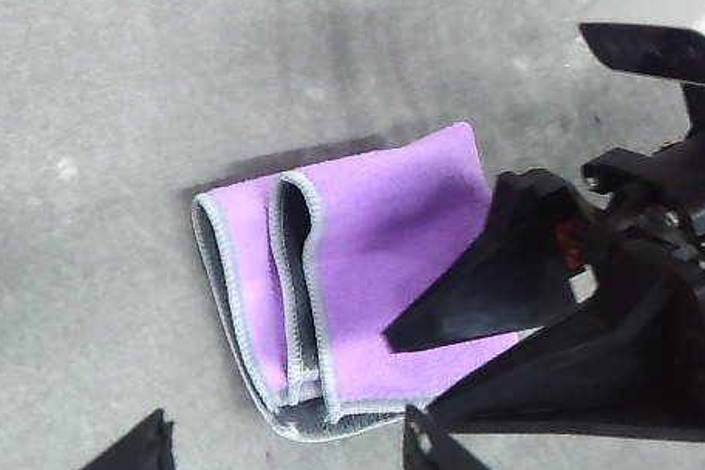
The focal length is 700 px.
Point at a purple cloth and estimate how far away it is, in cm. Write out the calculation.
Location: (319, 249)
Edge pixels: (329, 162), (396, 412)
Apparent size = √((396 − 329)² + (412 − 162)²) = 259 px
Actual size ≈ 11.6 cm
Distance from the camera = focal length × actual size / apparent size = 700 × 11.6 / 259 = 31.4 cm
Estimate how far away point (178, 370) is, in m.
0.304
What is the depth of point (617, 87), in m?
0.415
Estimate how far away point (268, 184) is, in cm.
31.3
